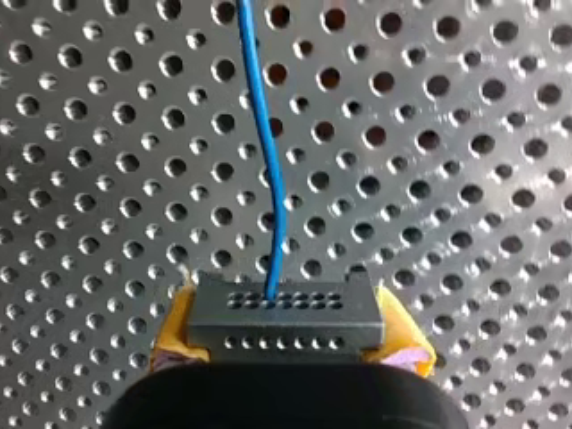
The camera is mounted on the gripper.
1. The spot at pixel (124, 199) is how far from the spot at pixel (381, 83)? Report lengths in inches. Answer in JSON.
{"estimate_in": 4.6}
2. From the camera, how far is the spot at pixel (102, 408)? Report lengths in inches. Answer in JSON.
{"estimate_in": 10.9}
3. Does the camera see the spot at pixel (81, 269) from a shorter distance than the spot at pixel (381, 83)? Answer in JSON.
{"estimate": false}
